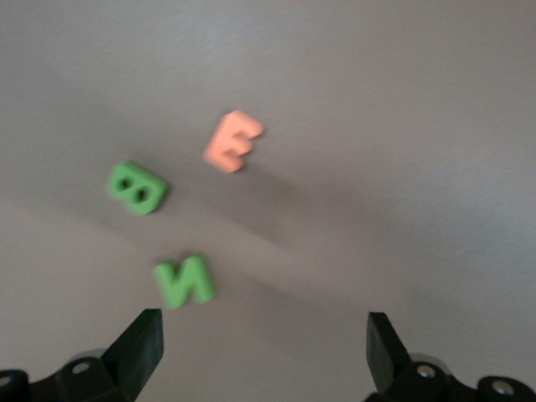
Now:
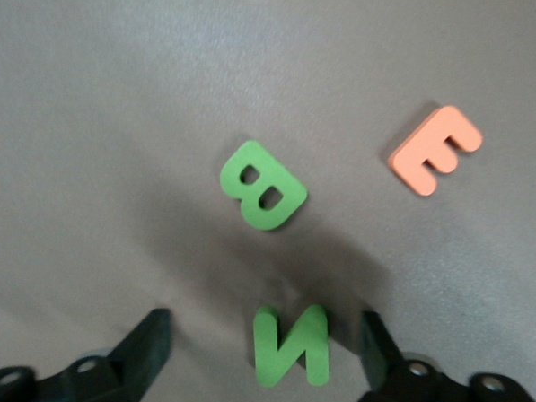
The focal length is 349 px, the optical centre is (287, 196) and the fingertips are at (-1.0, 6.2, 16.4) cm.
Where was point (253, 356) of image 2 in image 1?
[158, 290]
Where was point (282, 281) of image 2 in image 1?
[167, 241]
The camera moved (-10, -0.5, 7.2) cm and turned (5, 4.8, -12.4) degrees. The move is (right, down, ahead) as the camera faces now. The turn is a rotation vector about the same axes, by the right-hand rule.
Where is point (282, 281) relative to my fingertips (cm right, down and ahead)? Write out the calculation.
Same point in image 1: (167, 241)
Lens distortion: small
With the camera's turn undone = (167, 241) rotated by (-5, -4.8, 12.4) degrees = (121, 243)
Parallax in x = 121 - 282 = -161 px
Pixels from centre = 121 - 287 = -166 px
Depth = (focal length × move right - pixels from centre × move ahead) / parallax = (349 × (-10) - (-166) × 7.2) / (-161) = (-3490 - (-1195.2)) / (-161) = -2294.8 / (-161) = 14.3 cm
Right of the camera = (x - centre x) × depth / focal length = (282 - 287) × 14.3 / 349 = -0.2 cm
Down from the camera = (y - centre y) × depth / focal length = (281 - 196) × 14.3 / 349 = 3.5 cm
From the fingertips = (right, down, depth) - fingertips = (-0.2, 3.5, 14.3) - (-1.0, 6.2, 16.4) = (0.8, -2.7, -2.1) cm
Between the fingers? no
